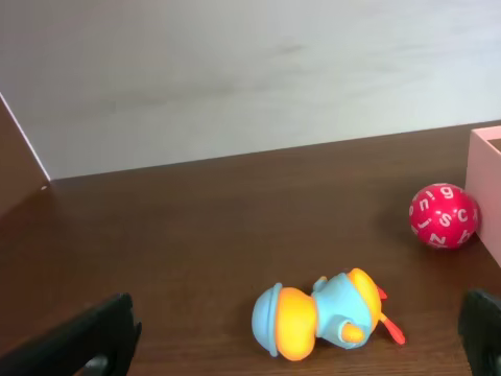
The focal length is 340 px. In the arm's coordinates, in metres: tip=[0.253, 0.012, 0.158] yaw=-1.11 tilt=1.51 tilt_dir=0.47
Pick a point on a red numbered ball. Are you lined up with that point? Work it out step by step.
Red numbered ball: pixel (443, 207)
Going straight down, the gripper lands: below the picture
Offset right in the picture ~ 0.117 m
Offset up in the picture ~ 0.203 m
Picture right, in the arm's axes = (cos(yaw), sin(yaw)) = (cos(-1.11), sin(-1.11)) = (0.445, -0.896)
Picture up, in the arm's axes = (-sin(yaw), cos(yaw)) = (0.896, 0.445)
Move = offset right * picture right + offset up * picture up = 0.117 * (0.445, -0.896) + 0.203 * (0.896, 0.445) = (0.234, -0.014) m
New position = tip + move = (0.253, 0.012) + (0.234, -0.014) = (0.487, -0.002) m
Distance to move = sqrt(0.234**2 + (-0.014)**2) = 0.234 m
Lined up (within 0.02 m)? 0.234 >= 0.02, so no
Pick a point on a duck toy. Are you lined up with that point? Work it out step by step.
Duck toy: pixel (336, 314)
Going straight down, the gripper lands: below the picture
Offset right in the picture ~ 0.007 m
Offset up in the picture ~ 0.105 m
Picture right, in the arm's axes = (cos(yaw), sin(yaw)) = (cos(-1.11), sin(-1.11)) = (0.445, -0.896)
Picture up, in the arm's axes = (-sin(yaw), cos(yaw)) = (0.896, 0.445)
Move = offset right * picture right + offset up * picture up = 0.007 * (0.445, -0.896) + 0.105 * (0.896, 0.445) = (0.097, 0.040) m
New position = tip + move = (0.253, 0.012) + (0.097, 0.040) = (0.350, 0.052) m
Distance to move = sqrt(0.097**2 + 0.040**2) = 0.105 m
Lined up (within 0.02 m)? 0.105 >= 0.02, so no
